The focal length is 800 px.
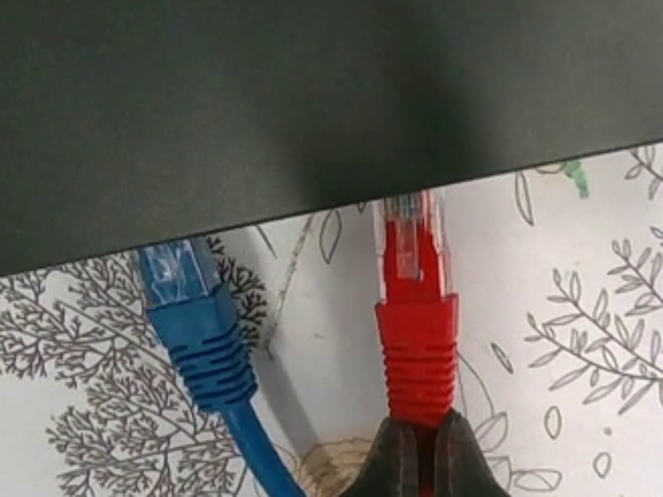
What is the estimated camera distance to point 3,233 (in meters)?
0.14

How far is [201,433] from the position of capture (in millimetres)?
173

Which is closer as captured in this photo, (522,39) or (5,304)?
(522,39)

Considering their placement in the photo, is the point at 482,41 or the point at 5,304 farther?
the point at 5,304

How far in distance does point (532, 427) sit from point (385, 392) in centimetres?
3.2

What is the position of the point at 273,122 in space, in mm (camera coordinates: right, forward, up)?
(-8, 126, 19)

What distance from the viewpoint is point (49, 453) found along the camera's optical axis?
0.585 feet

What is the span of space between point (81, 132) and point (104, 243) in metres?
0.02

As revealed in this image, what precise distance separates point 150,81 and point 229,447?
8.2cm

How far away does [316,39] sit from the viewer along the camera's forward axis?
0.399ft

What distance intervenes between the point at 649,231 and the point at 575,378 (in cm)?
3.4

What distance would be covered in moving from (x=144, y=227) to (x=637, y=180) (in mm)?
89

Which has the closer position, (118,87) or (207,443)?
(118,87)

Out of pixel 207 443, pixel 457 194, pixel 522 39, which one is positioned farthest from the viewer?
pixel 207 443

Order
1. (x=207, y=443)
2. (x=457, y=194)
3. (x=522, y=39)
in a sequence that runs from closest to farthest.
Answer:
(x=522, y=39)
(x=457, y=194)
(x=207, y=443)

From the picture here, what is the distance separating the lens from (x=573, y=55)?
118 millimetres

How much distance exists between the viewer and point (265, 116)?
12.6cm

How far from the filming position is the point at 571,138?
12.1 centimetres

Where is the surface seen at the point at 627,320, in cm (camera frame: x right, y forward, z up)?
(6.0, 15.4, -1.4)

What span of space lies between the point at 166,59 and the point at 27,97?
0.89 inches

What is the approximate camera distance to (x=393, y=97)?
12.2 cm

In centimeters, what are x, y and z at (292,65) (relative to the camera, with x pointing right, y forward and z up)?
(-0.5, 12.3, 2.7)

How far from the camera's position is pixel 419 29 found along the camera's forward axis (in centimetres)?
12.0
